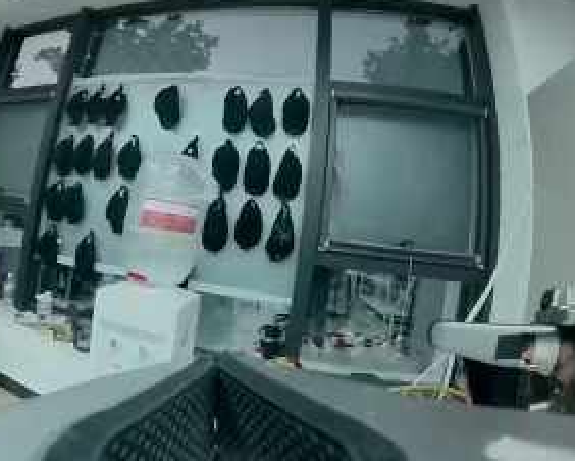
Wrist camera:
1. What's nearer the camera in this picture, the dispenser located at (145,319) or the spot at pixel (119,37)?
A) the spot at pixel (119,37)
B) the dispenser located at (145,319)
B) the dispenser located at (145,319)
